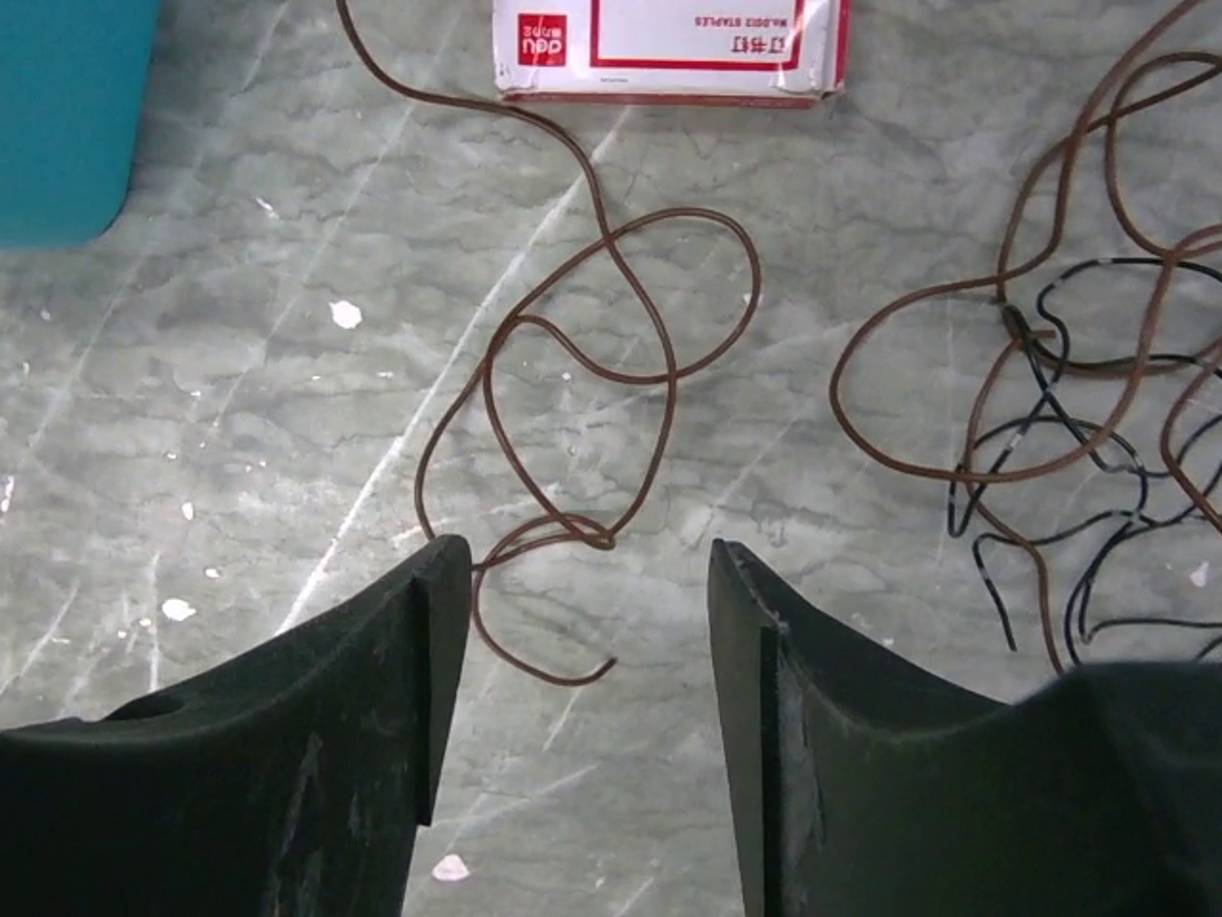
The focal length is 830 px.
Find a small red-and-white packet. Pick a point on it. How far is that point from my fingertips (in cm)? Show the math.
Where the fingertips would meet: pixel (588, 559), depth ≈ 14.9 cm
Small red-and-white packet: pixel (697, 52), depth ≈ 16.8 cm
Forward = object depth - fingertip depth = 16.8 - 14.9 = 1.9 cm
Right of the fingertips ≈ 2.2 cm
Down from the fingertips ≈ -10.1 cm
Straight-line distance = √(forward² + right² + down²) = √(1.9² + 2.2² + (-10.1)²) = 10.5 cm
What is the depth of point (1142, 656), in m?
0.214
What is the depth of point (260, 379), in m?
0.205
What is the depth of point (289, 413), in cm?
20.7
